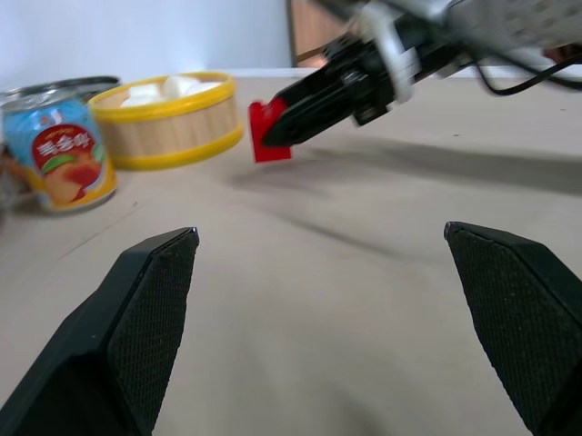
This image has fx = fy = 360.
What's the depth to the red cube @ [260, 141]? Roughly is fine.
=> Somewhere near 27 cm.
How far would I have to move to get from the red cube @ [260, 141] to pixel [156, 83] in a straight line? Roughly is fine.
=> Looks like 23 cm.
Quick one: pixel [506, 294] nearer the lens than pixel [424, 195]?
=> yes
Distance of pixel [230, 215] from the lens? Roughly is fine.
=> 27 cm, roughly.
Say how far pixel [155, 326] is from pixel [305, 132]. Roughly is fine.
=> About 21 cm.
What's the depth to pixel [155, 326]? Roughly is fine.
=> It's about 7 cm away.
Give me the depth of pixel [305, 132]. Roughly is fine.
=> Approximately 26 cm.
How far does pixel [230, 215] sit from pixel [506, 294]? Roughly is fine.
=> Straight line: 22 cm.
